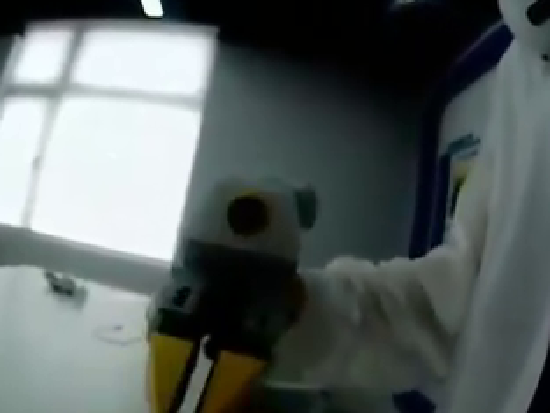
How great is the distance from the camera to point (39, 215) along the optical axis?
223.3cm

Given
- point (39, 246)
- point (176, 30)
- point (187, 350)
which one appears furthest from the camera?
point (176, 30)

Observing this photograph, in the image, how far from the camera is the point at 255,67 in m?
2.50

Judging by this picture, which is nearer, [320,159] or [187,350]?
[187,350]

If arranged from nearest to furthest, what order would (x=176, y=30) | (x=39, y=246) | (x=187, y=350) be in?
(x=187, y=350), (x=39, y=246), (x=176, y=30)

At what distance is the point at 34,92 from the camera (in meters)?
2.31

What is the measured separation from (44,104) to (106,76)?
517 mm

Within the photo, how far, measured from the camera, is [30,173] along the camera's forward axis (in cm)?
225.1

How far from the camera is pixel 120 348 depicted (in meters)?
0.91

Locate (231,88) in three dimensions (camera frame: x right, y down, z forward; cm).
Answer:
(-26.8, -80.9, 246.0)

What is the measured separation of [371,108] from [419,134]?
1.327ft

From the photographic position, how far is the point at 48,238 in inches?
87.41

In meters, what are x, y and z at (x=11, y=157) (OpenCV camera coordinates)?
(-1.904, -0.431, 2.239)

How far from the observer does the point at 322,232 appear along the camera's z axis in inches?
95.11

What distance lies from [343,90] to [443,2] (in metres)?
1.03

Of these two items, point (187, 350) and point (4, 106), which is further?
point (4, 106)

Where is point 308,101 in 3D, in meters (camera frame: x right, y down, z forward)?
(0.253, -0.723, 2.506)

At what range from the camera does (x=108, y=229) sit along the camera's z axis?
228.8cm

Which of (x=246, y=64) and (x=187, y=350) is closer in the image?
(x=187, y=350)

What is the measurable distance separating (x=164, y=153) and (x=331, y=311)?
2.23 m

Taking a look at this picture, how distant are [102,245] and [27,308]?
130.0cm

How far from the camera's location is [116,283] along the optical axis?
7.388ft

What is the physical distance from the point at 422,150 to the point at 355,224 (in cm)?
73.7
